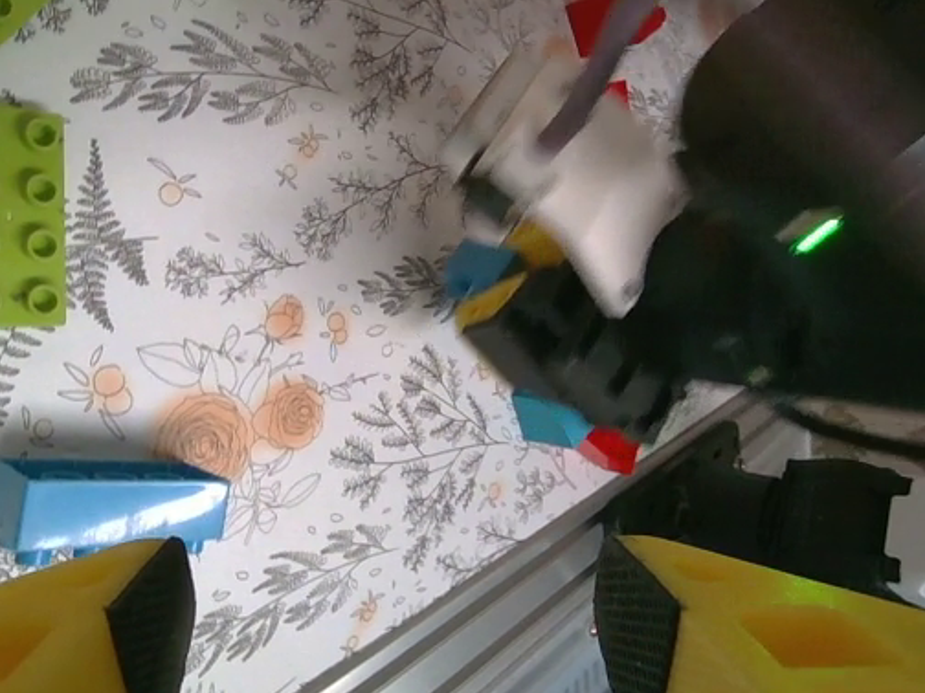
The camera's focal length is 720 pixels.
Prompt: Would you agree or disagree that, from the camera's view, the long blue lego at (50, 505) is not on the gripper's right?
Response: Agree

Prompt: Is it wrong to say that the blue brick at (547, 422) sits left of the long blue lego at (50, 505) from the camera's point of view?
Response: Yes

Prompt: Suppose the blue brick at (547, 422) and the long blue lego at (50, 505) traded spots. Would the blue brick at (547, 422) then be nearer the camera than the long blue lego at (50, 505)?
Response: Yes

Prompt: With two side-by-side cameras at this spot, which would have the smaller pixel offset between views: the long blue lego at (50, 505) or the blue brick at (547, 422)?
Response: The blue brick

